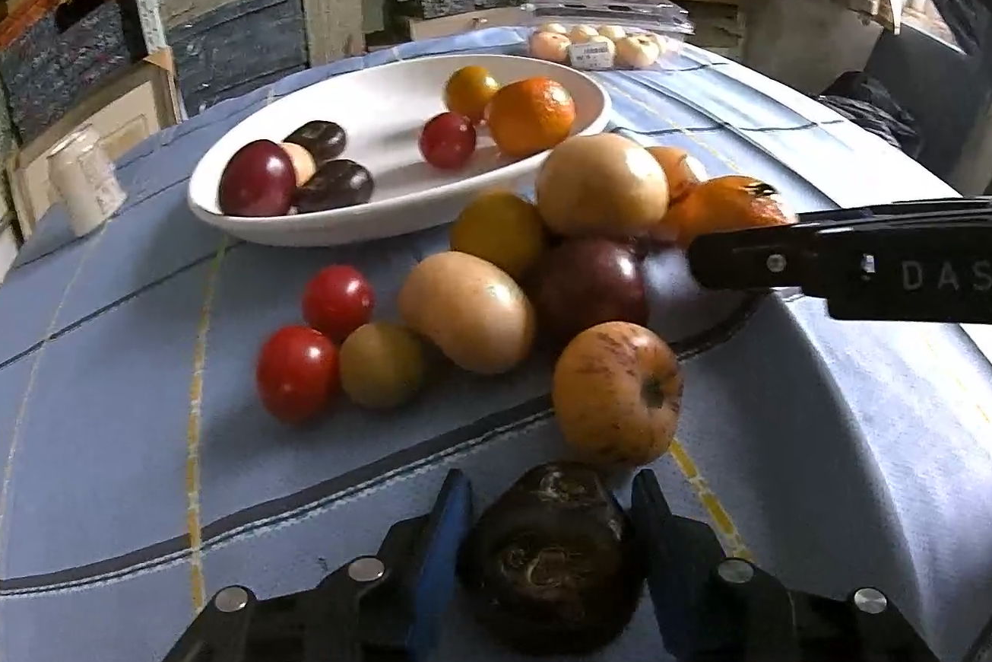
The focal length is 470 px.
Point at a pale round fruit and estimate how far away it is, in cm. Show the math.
Location: (616, 389)
Edge pixels: (613, 464), (621, 322)
Span in pixels = sqrt((621 - 613)^2 + (464 - 322)^2) = 142 px
Physical span ≈ 3.8 cm
Depth = focal length * physical span / span in pixels = 470 * 3.8 / 142 = 12.6 cm
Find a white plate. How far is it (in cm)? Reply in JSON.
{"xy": [383, 107], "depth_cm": 30.4}
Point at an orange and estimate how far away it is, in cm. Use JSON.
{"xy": [531, 114], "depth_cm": 21.0}
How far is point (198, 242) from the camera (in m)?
0.213
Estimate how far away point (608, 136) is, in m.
0.148
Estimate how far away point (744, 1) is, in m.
1.152
